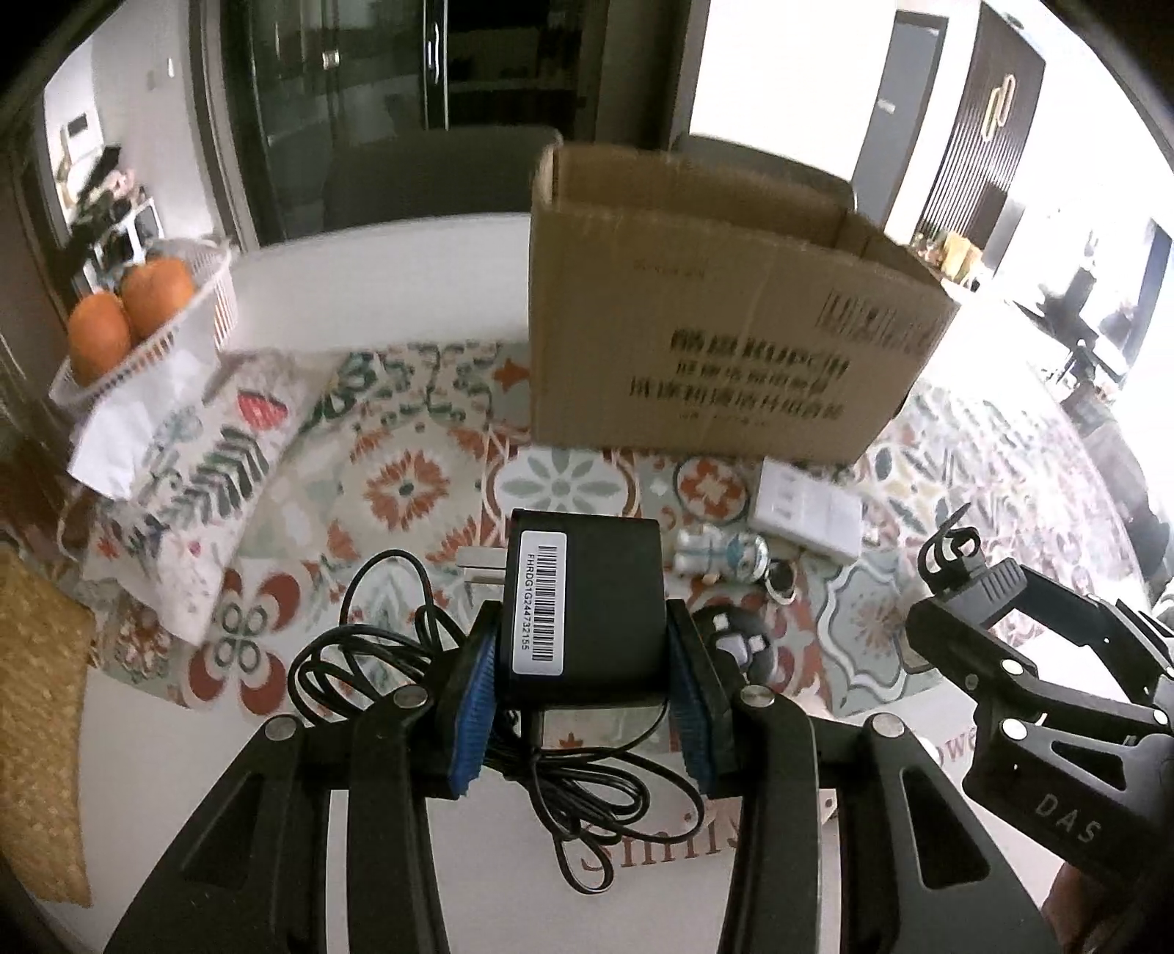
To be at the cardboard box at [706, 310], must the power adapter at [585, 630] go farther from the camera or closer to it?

farther

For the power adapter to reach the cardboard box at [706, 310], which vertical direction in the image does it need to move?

up

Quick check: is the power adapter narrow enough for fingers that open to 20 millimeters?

no

